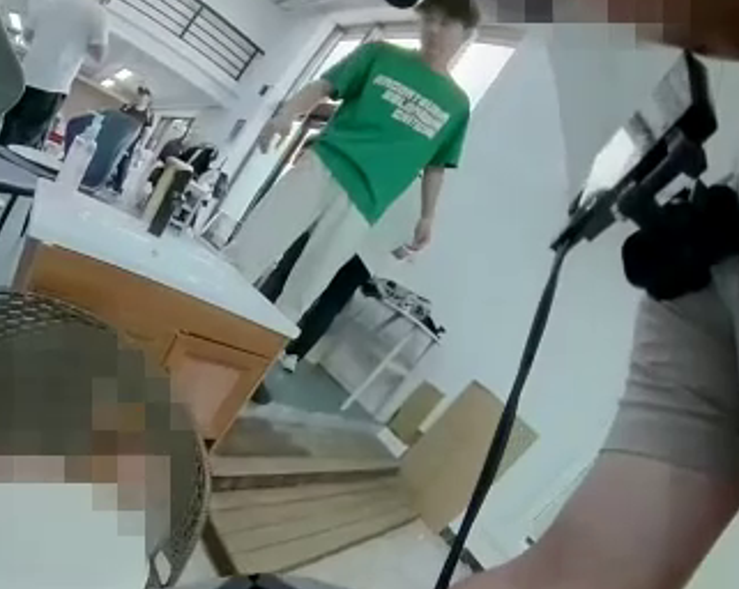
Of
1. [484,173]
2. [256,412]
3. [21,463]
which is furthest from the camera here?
[484,173]

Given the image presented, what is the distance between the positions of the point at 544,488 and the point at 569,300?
1.32m

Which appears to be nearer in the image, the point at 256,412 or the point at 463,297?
the point at 256,412

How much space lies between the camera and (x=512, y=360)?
8.564 feet

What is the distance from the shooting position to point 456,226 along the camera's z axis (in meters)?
3.23

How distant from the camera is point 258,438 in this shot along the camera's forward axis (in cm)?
135.7

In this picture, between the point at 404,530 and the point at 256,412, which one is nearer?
the point at 256,412

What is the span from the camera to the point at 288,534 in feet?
3.45

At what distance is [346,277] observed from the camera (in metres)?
2.28

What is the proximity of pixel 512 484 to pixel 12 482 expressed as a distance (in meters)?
2.72

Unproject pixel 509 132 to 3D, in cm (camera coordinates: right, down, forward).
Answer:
(129.5, -149.1, 331.1)

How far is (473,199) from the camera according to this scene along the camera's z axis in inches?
128.18

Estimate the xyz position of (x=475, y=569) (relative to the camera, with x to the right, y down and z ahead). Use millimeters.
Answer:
(886, 1833, 2021)

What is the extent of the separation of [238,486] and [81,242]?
101.8 cm

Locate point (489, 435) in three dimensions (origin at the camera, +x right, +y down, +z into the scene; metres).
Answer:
(0.905, 0.959, 2.431)

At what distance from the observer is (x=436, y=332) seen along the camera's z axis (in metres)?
2.62

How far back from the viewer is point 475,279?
2978mm

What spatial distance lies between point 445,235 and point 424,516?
231.3 centimetres

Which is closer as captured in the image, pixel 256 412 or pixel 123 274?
pixel 123 274

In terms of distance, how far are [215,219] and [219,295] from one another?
17.333 ft

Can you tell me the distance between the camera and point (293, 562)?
0.94m

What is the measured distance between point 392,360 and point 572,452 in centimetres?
138.7

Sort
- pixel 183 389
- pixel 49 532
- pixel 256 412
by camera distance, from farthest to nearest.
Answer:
pixel 256 412 → pixel 183 389 → pixel 49 532
